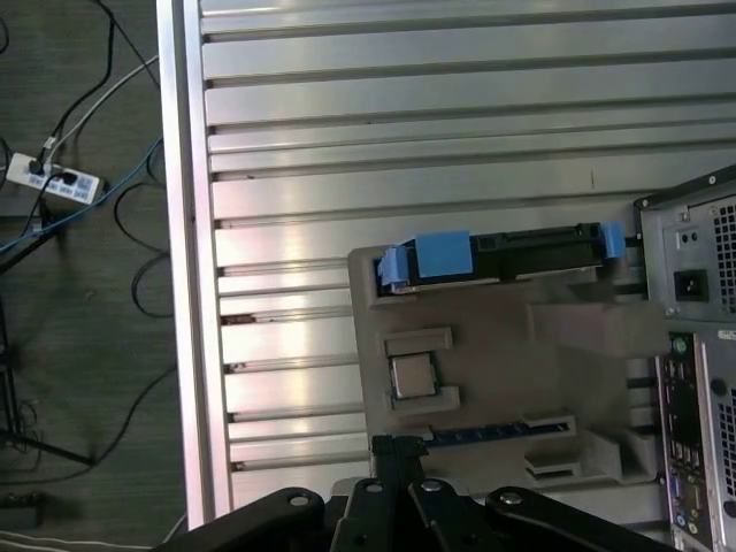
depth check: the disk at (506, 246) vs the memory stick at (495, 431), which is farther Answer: the memory stick
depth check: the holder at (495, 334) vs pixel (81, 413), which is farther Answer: pixel (81, 413)
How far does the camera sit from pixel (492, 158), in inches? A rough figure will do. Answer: 15 in
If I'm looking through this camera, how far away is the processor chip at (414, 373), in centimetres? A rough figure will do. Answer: 36 cm
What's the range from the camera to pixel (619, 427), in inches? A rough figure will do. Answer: 15 in
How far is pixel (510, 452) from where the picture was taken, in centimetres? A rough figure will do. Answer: 37 cm
